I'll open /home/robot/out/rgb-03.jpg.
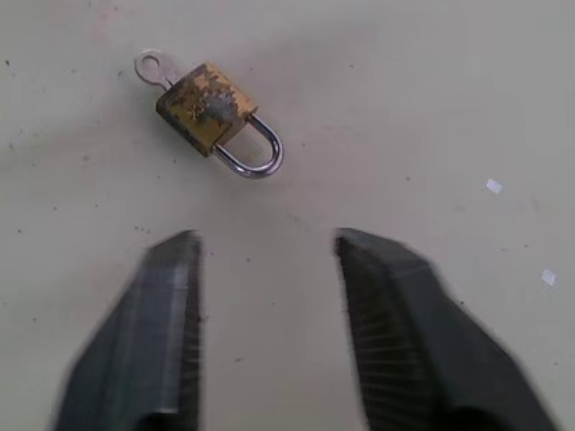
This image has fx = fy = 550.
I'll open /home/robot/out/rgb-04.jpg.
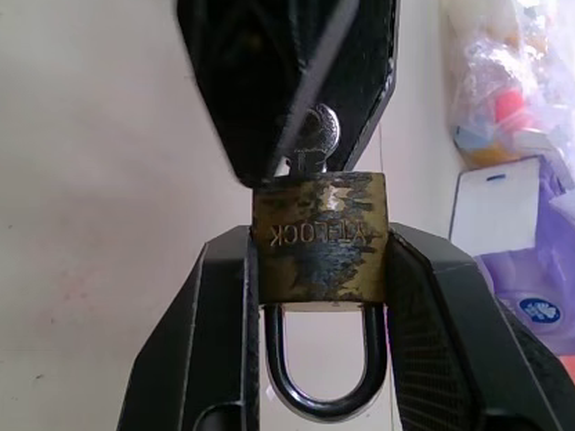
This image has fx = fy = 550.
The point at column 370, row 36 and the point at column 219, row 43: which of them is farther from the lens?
the point at column 370, row 36

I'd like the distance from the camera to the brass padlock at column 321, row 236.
about 3.6 inches

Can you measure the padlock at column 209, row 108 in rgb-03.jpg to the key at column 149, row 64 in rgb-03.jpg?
about 1.2 inches

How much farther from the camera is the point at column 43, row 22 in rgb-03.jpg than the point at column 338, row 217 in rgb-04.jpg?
3.0 inches

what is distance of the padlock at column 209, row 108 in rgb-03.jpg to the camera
about 6.3 inches

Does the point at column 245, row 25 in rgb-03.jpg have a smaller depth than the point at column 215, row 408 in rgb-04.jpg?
no

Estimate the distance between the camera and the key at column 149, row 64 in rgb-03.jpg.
about 6.8 inches

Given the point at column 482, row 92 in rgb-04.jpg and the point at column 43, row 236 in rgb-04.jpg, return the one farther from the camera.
the point at column 482, row 92 in rgb-04.jpg

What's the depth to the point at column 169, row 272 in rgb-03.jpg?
about 3.1 inches

